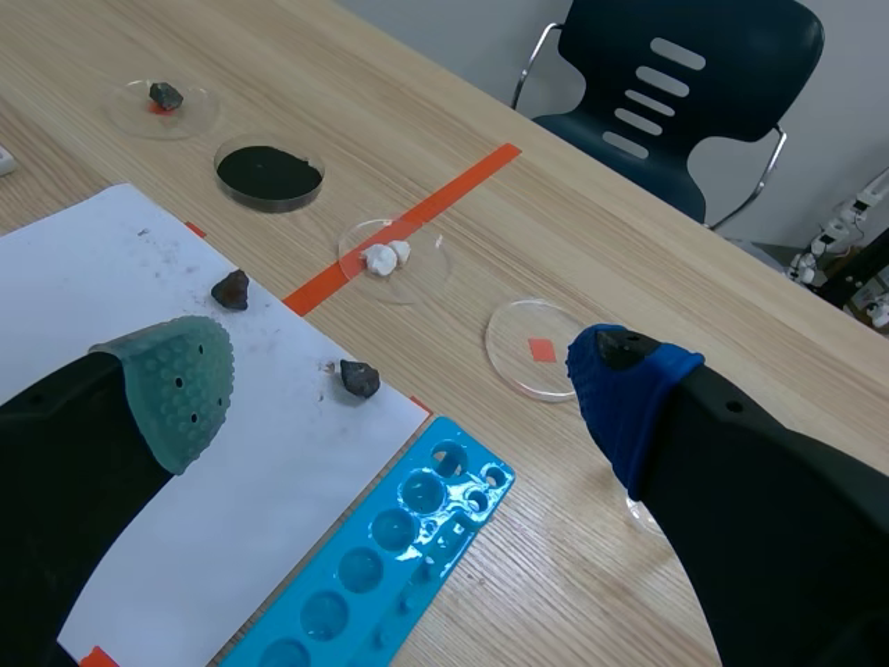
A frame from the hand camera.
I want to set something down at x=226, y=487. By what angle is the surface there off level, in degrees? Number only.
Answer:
1
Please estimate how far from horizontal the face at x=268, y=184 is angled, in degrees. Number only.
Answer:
2
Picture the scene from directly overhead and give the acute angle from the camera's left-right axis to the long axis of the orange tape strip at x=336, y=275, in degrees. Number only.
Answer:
54
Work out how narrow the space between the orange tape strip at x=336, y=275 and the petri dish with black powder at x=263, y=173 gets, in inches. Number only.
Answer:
2.2
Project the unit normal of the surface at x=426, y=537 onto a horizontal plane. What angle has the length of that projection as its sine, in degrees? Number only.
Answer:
10
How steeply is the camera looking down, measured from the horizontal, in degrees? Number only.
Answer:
51
